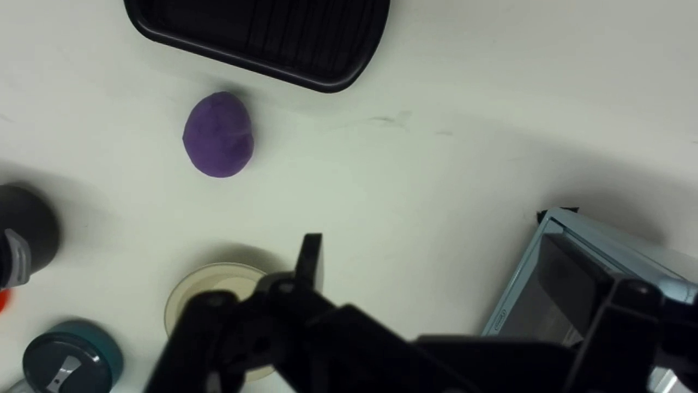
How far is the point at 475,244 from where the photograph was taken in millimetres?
478

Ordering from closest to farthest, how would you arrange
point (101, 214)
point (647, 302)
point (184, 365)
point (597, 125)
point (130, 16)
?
point (184, 365) < point (647, 302) < point (130, 16) < point (597, 125) < point (101, 214)

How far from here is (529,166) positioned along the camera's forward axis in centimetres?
45.3

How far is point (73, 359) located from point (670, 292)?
2.012 ft

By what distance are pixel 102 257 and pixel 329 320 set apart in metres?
0.50

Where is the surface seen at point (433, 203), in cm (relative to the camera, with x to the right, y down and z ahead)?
(9.7, 0.8, 46.6)

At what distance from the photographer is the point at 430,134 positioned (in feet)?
1.47

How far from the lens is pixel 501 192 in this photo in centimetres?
46.1

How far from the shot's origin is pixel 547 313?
41.1 cm

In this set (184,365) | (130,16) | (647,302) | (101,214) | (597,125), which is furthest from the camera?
(101,214)

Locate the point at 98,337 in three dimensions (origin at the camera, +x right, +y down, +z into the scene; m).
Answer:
(-0.319, 0.177, 0.508)

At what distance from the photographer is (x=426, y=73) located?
0.43 m

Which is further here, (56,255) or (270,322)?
(56,255)

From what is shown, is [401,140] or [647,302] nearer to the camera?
[647,302]

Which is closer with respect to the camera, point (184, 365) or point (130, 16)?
point (184, 365)

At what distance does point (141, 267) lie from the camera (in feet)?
1.63

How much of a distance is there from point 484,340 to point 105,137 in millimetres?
487

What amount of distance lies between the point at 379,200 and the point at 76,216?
364 millimetres

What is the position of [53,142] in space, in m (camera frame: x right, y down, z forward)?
(-0.341, -0.063, 0.460)

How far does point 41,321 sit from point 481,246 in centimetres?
57.0

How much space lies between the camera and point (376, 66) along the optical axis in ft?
1.41

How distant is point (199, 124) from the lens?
398 mm

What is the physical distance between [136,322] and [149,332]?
2.2 cm
